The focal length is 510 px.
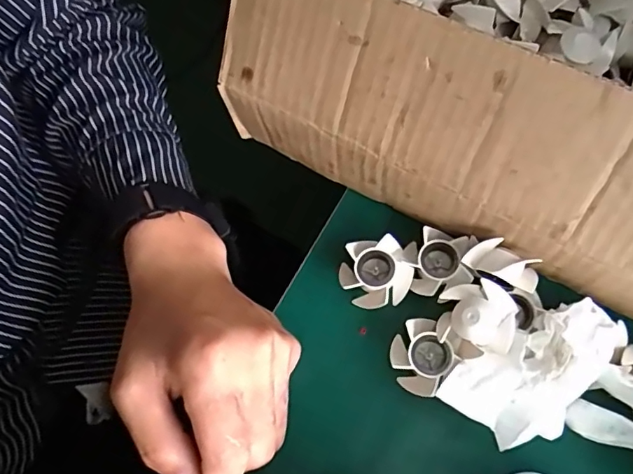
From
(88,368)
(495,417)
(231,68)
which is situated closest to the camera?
(495,417)

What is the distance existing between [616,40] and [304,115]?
0.203 metres

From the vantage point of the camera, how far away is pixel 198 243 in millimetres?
325

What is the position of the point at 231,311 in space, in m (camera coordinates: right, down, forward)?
(-0.044, 0.039, 0.272)

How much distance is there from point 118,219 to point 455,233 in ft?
0.668

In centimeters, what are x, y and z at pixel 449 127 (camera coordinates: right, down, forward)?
(6.7, -5.5, 25.5)

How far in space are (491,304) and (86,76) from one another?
0.975 ft

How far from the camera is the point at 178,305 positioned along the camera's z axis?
10.55 inches

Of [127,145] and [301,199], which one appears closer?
[127,145]

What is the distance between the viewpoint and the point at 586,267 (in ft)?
0.866

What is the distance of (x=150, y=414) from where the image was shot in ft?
0.834

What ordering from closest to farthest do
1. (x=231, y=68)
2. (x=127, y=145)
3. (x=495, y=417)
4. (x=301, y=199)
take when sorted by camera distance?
(x=495, y=417) < (x=231, y=68) < (x=127, y=145) < (x=301, y=199)

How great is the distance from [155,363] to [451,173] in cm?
17.8

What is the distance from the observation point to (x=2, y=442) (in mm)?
432

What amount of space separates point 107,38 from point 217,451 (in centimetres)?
29.3

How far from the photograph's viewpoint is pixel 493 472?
279 mm

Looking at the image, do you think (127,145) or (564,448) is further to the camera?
(127,145)

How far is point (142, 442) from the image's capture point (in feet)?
0.824

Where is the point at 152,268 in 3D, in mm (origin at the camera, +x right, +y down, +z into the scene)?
(-93, 18, 301)

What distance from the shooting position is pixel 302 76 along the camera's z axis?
11.26 inches

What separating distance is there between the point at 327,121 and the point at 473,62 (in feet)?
0.288

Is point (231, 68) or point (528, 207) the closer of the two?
point (528, 207)

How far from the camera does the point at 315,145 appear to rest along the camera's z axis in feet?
1.022
